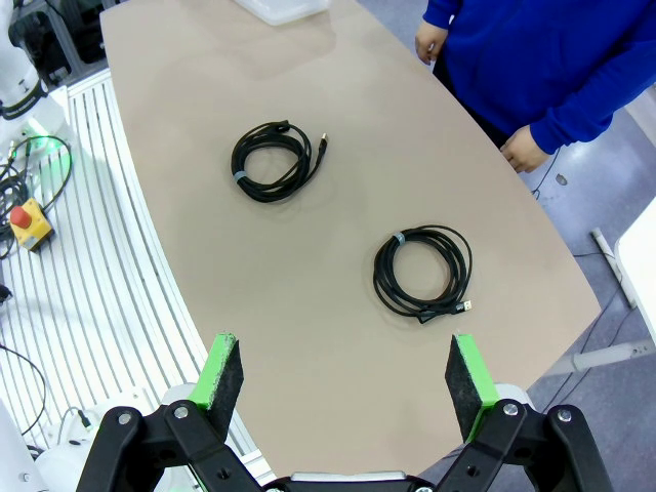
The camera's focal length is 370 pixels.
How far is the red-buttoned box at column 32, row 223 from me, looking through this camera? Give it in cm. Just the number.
57
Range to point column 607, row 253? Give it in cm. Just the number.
164
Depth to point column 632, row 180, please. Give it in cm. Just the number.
191
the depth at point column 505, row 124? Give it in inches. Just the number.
30
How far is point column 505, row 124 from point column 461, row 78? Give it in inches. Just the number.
6
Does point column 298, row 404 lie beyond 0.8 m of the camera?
no
